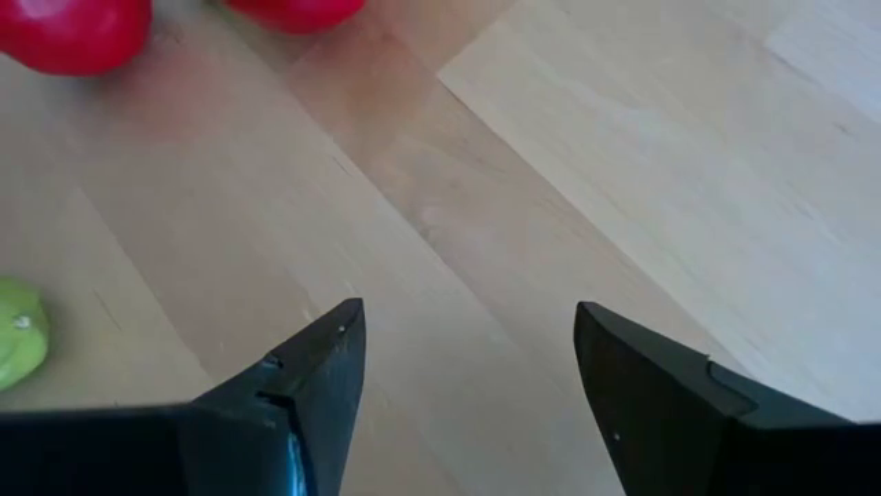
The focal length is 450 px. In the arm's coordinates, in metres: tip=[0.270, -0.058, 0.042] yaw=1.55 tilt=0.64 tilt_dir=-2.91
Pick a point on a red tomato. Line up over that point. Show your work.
Red tomato: at (69, 36)
Going straight down, the gripper lands at: (496, 338)
Error right in the image: about -0.152 m
Error up in the image: about 0.108 m
Image right, in the arm's axes = (cos(yaw), sin(yaw)) = (cos(1.55), sin(1.55)) = (0.021, 1.000)
Image up, in the arm's axes = (-sin(yaw), cos(yaw)) = (-1.000, 0.021)
Move = error right * image right + error up * image up = -0.152 * (0.021, 1.000) + 0.108 * (-1.000, 0.021) = (-0.111, -0.150) m
New position = tip + move = (0.270, -0.058) + (-0.111, -0.150) = (0.159, -0.208) m
Length of the move = sqrt((-0.111)^2 + (-0.150)^2) = 0.187 m
Lined up already (within 0.02 m)? 0.187 >= 0.02, so no
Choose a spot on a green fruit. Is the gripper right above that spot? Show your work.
Green fruit: at (22, 316)
Going straight down, the gripper lands at: (496, 338)
Error right in the image: about -0.163 m
Error up in the image: about 0.006 m
Image right, in the arm's axes = (cos(yaw), sin(yaw)) = (cos(1.55), sin(1.55)) = (0.021, 1.000)
Image up, in the arm's axes = (-sin(yaw), cos(yaw)) = (-1.000, 0.021)
Move = error right * image right + error up * image up = -0.163 * (0.021, 1.000) + 0.006 * (-1.000, 0.021) = (-0.009, -0.163) m
New position = tip + move = (0.270, -0.058) + (-0.009, -0.163) = (0.261, -0.221) m
Length of the move = sqrt((-0.009)^2 + (-0.163)^2) = 0.163 m
Lined up (within 0.02 m)? 0.163 >= 0.02, so no
